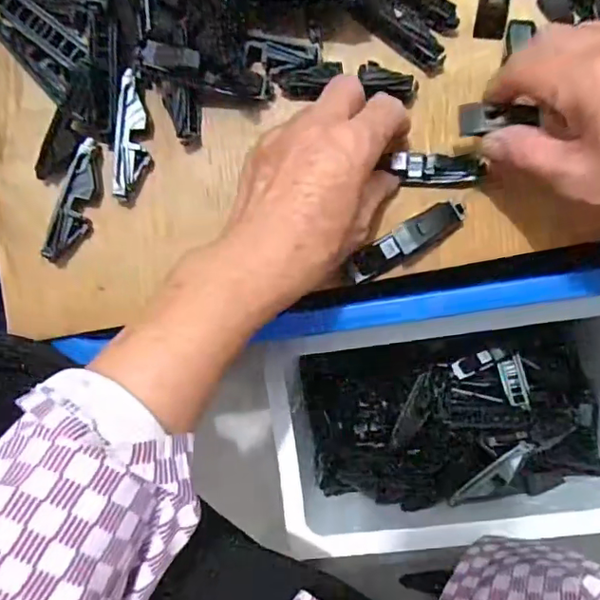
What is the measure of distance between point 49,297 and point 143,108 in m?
0.14

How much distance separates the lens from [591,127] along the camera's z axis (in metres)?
0.24

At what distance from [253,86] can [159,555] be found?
0.877ft

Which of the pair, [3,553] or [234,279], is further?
[234,279]

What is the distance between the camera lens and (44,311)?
1.189ft

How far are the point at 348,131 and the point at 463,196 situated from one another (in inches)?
4.24

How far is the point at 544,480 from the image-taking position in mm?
482

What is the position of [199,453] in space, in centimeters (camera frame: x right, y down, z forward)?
(-12.4, 18.9, 67.2)

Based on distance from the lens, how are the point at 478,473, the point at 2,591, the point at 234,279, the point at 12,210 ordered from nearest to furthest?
the point at 2,591
the point at 234,279
the point at 12,210
the point at 478,473

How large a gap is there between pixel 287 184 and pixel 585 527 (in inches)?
14.51

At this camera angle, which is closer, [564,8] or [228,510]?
[564,8]

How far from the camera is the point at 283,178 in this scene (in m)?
0.27

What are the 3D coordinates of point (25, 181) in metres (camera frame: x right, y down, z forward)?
(-0.185, -0.080, 0.366)

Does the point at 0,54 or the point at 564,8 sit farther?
the point at 0,54

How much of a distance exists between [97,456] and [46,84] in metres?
0.26

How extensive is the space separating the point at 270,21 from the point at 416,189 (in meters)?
0.14

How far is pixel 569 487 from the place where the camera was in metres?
0.48

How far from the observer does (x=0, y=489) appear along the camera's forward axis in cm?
20.3

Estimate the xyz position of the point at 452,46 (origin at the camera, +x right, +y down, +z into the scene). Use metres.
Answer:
(0.094, -0.156, 0.334)

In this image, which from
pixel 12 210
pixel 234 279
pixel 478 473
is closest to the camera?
pixel 234 279

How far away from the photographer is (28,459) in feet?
0.69

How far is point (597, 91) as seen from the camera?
0.771 feet

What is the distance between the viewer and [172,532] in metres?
0.24
